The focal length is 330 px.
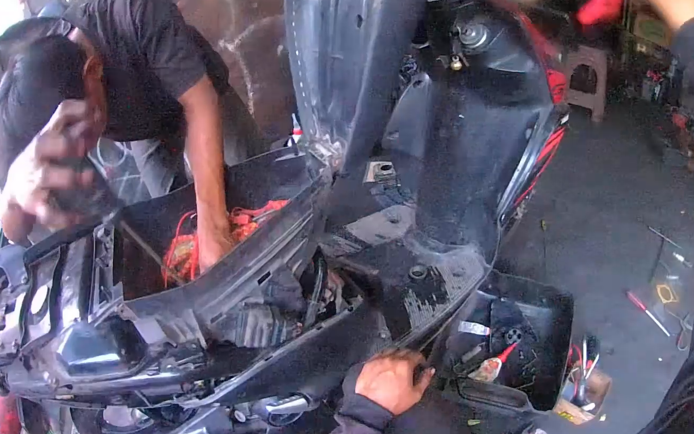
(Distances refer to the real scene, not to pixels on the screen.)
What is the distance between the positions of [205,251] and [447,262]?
0.573m

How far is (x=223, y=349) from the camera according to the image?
43.7cm

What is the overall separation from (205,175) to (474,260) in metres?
0.640

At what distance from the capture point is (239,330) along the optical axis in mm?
430

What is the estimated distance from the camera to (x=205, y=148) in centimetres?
48.3

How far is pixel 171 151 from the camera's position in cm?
80.4

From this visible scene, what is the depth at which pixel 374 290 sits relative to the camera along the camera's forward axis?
0.748 m

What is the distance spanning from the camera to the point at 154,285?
441 millimetres

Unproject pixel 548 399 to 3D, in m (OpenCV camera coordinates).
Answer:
(0.508, 0.482, 0.633)

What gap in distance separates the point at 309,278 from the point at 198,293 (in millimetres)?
193

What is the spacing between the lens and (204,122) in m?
0.480

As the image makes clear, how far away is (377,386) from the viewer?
0.432m

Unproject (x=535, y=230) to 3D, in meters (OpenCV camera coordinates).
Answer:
(0.697, 0.047, 1.074)

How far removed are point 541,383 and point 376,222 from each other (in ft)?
2.175

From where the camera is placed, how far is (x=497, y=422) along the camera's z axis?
671 millimetres

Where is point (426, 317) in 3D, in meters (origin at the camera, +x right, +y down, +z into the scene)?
(0.169, 0.220, 0.677)
